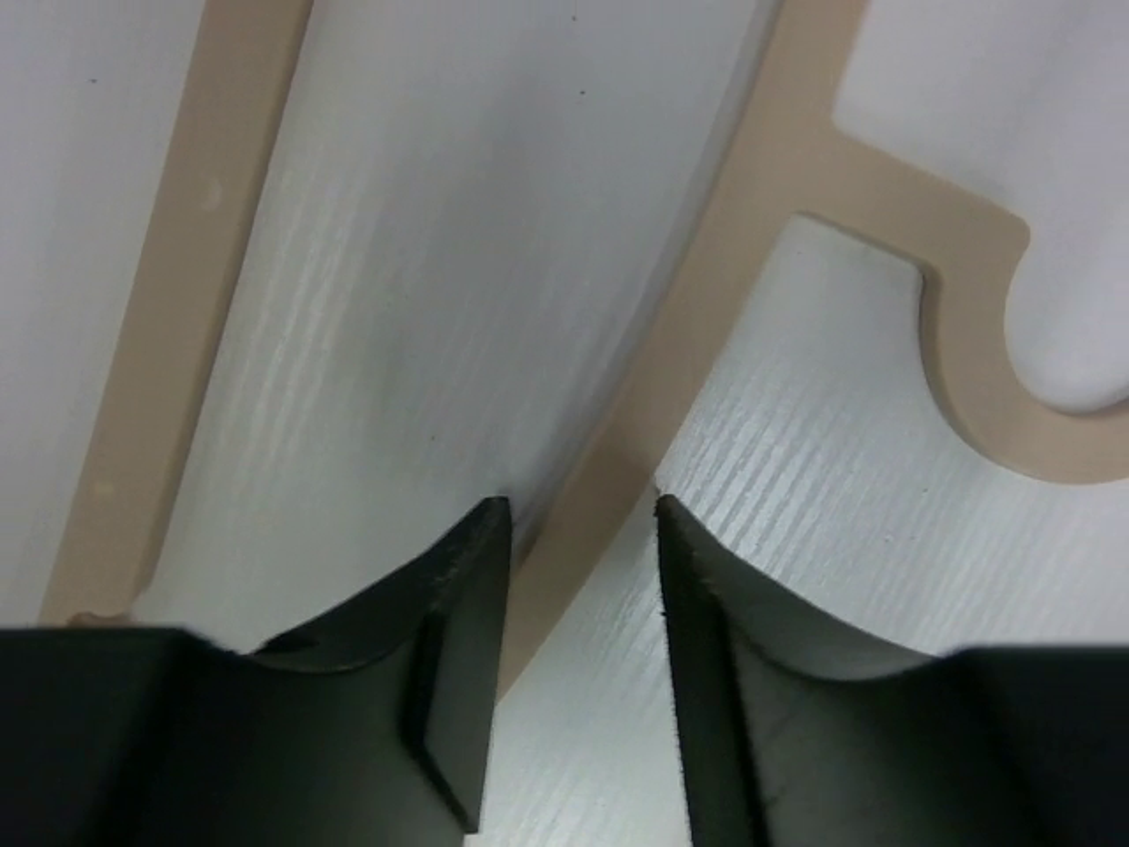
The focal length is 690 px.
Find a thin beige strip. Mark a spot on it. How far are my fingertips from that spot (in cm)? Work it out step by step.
Where the fingertips would meet: at (577, 513), depth ~ 14.9 cm
Thin beige strip: at (249, 39), depth ~ 12.3 cm
Forward = object depth - fingertip depth = 12.3 - 14.9 = -2.6 cm
Right of the fingertips ~ -6.0 cm
Down from the fingertips ~ -8.9 cm
Straight-line distance = sqrt(forward**2 + right**2 + down**2) = sqrt((-2.6)**2 + (-6.0)**2 + (-8.9)**2) = 11.0 cm
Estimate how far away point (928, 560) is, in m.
0.157
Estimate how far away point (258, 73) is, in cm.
12.5
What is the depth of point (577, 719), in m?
0.160
